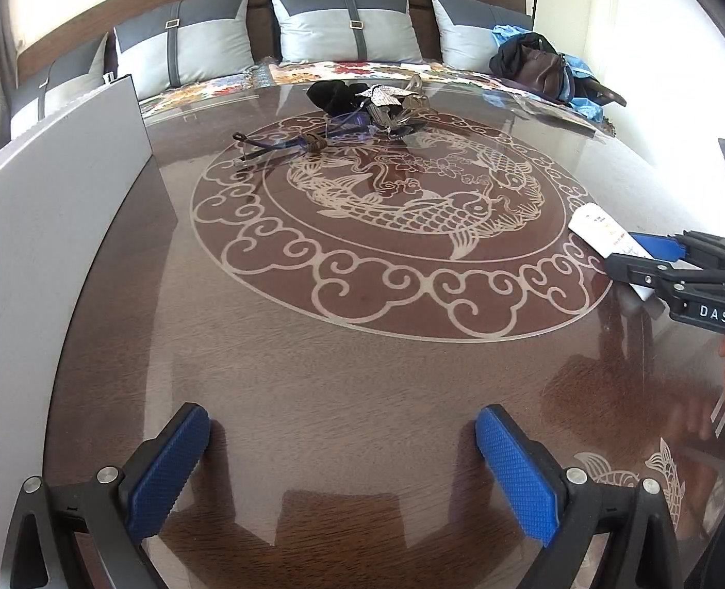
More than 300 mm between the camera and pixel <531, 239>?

no

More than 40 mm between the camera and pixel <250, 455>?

yes

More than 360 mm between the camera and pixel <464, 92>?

yes

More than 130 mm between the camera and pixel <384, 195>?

yes

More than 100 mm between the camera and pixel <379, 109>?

yes

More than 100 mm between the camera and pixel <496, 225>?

yes

